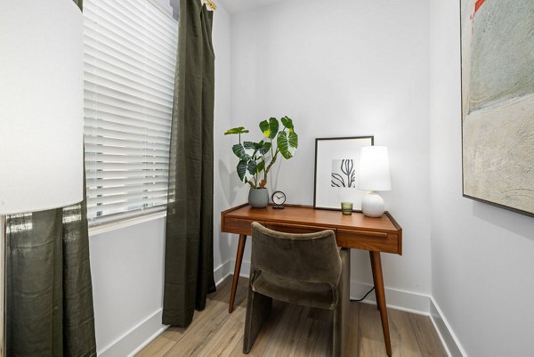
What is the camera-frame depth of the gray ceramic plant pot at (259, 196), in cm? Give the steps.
Opposite edges: (248, 198), (269, 198)
Physical size parallel to the image plane ≈ 17.7 cm
Apparent size = 269 − 248 = 21 px
Focal length ≈ 240 px
Distance from the camera = focal length × physical size / apparent size = 240 × 17.7 / 21 = 202.3 cm
